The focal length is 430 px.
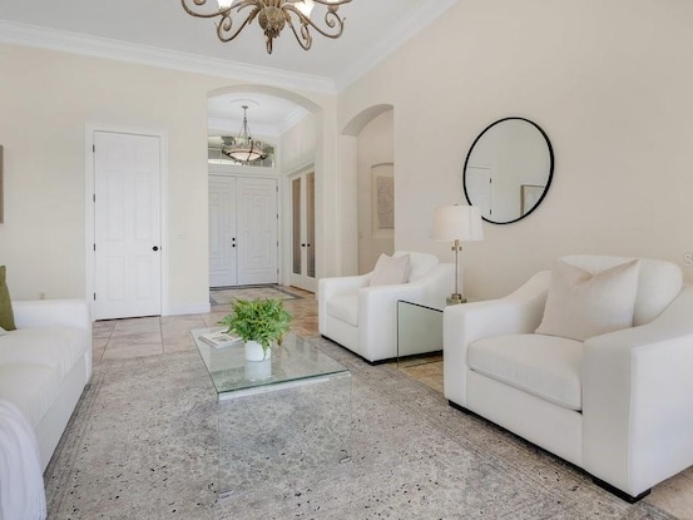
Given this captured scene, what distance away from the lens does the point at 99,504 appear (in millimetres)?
1636

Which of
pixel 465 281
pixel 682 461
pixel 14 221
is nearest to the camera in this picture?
pixel 682 461

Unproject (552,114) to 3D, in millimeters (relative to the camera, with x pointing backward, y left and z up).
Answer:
(-3017, -1453, 1027)

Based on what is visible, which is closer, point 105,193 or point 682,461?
point 682,461

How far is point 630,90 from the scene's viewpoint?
8.22 feet

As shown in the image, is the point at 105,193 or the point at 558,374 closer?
the point at 558,374

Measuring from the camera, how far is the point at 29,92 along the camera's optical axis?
4.79 m

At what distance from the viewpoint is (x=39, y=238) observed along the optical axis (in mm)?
4839

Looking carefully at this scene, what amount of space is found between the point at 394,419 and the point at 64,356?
171cm

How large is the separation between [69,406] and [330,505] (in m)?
1.57

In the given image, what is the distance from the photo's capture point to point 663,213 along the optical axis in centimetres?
237

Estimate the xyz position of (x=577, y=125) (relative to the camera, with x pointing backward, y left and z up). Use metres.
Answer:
(-2.84, -1.54, 0.89)

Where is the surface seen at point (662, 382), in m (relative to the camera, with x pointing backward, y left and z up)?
(-1.58, -1.18, -0.46)

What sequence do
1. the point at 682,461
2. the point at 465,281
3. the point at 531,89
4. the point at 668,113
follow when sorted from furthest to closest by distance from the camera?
the point at 465,281
the point at 531,89
the point at 668,113
the point at 682,461

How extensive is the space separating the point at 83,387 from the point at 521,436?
2.56 metres

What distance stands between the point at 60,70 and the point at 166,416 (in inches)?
174

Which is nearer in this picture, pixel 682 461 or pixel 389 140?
pixel 682 461

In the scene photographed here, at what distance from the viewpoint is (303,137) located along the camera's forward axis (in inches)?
295

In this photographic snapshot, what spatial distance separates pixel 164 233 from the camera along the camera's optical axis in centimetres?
542

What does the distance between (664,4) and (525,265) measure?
1.76m

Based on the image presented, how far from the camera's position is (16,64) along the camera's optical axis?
15.5ft

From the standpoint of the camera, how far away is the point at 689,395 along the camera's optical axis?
66.2 inches

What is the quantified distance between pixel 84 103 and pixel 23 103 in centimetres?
57
